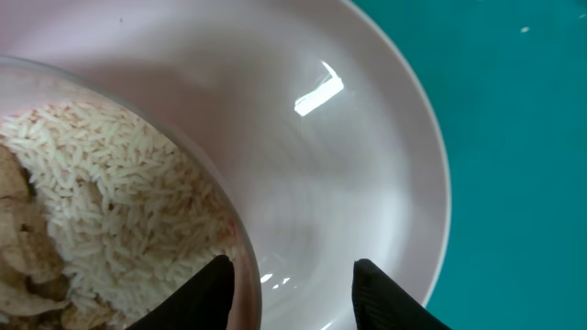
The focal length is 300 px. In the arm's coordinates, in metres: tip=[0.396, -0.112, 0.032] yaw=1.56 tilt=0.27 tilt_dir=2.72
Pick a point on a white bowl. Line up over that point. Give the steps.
White bowl: at (273, 78)
Spot straight below the gripper: (283, 229)
Gap right in the picture ≈ -0.005 m
Gap up in the picture ≈ 0.061 m
Picture right, in the arm's axes = (cos(yaw), sin(yaw)) = (cos(1.56), sin(1.56)) = (0.011, 1.000)
Picture up, in the arm's axes = (-sin(yaw), cos(yaw)) = (-1.000, 0.011)
Move = gap right · picture right + gap up · picture up = -0.005 · (0.011, 1.000) + 0.061 · (-1.000, 0.011) = (-0.061, -0.004) m
Target = tip + move = (0.396, -0.112) + (-0.061, -0.004) = (0.335, -0.116) m
Length of the move = √((-0.061)² + (-0.004)²) = 0.061 m
Lined up before the move (within 0.02 m)? 0.061 ≥ 0.02, so no
